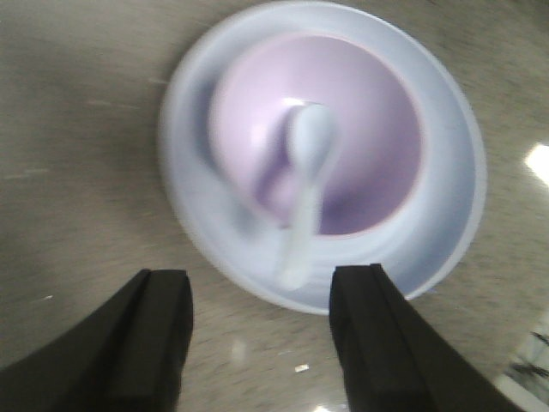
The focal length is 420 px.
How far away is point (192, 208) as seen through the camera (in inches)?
10.96

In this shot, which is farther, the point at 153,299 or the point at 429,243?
the point at 429,243

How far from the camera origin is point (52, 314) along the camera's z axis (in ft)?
0.922

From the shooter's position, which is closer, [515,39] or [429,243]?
[429,243]

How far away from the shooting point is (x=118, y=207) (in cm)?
29.7

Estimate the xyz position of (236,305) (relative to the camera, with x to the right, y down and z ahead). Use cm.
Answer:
(-2.0, 8.1, 29.4)

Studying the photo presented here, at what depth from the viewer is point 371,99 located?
0.297 meters

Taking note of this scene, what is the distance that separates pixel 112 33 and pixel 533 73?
0.341 metres

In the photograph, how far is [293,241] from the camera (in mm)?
236

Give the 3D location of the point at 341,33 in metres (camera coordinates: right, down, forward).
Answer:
(0.058, -0.118, 0.322)

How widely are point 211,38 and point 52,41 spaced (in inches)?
4.74

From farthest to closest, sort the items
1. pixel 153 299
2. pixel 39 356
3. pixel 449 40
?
pixel 449 40
pixel 153 299
pixel 39 356

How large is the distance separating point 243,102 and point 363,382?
230 mm

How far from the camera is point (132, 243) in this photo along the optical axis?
11.54 inches

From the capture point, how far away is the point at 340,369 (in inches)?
11.53

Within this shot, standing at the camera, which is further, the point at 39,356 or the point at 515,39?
the point at 515,39

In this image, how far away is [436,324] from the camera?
30.7 cm

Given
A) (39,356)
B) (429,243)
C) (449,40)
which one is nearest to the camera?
(39,356)

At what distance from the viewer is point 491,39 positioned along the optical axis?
0.359m

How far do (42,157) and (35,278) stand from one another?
3.26 inches

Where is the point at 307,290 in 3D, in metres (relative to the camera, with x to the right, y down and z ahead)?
(0.028, 0.068, 0.284)

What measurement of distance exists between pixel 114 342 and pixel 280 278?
0.523 feet
